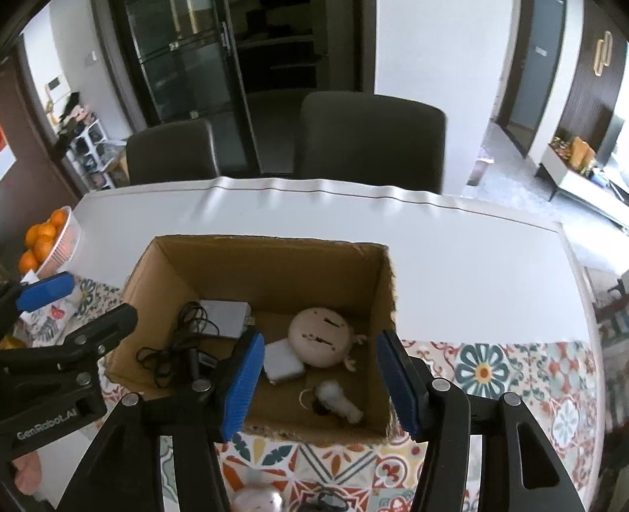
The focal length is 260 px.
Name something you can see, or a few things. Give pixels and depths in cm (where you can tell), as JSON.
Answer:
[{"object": "patterned cloth", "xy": [482, 370], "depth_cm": 26.5}, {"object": "small white figurine", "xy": [337, 399], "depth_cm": 23.3}, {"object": "white square block", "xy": [284, 361], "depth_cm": 26.7}, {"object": "open cardboard box", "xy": [271, 254], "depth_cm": 22.6}, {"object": "pale pink egg-shaped toy", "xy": [257, 503]}]

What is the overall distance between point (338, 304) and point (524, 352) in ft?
0.987

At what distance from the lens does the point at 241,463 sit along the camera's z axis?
0.732 feet

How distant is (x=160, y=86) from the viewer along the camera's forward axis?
1174 mm

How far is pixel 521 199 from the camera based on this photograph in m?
1.533

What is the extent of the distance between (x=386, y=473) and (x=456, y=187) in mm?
1565

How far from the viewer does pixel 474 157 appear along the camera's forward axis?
3.811 ft

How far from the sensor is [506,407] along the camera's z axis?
5.7 cm

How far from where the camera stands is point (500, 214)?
0.427 meters

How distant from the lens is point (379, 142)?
572mm

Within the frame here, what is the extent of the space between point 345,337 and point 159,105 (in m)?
1.893

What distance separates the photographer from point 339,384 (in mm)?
270

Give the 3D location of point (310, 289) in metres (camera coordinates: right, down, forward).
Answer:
(-0.004, 0.036, 0.269)

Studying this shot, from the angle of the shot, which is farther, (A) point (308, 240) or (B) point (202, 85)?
(B) point (202, 85)

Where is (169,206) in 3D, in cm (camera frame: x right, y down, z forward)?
(-32.8, -11.5, 50.6)

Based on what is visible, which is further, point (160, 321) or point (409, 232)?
point (409, 232)

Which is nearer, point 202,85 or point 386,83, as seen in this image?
point 386,83

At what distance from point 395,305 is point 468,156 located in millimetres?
1420
